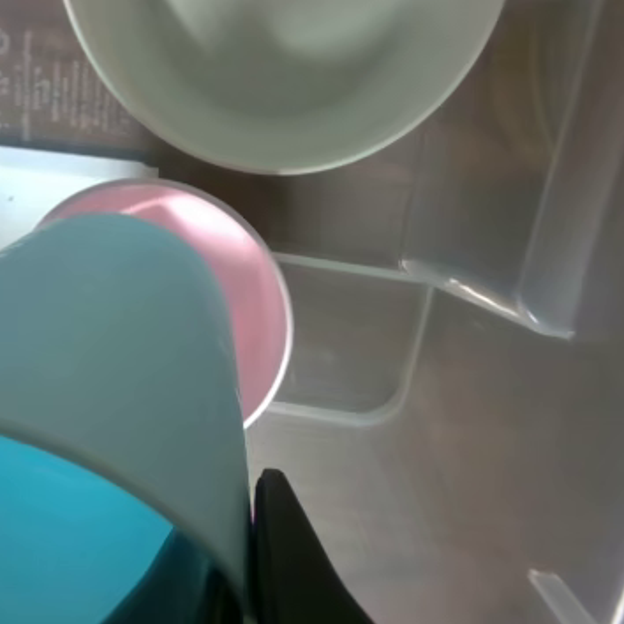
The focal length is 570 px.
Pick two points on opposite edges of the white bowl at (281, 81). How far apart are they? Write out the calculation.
Real span ~ 9.6 cm
Edges: (106, 83), (457, 83)
Apparent span = 457 - 106 = 351 px
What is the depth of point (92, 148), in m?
0.230
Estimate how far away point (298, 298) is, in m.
0.245
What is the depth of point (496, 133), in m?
0.225
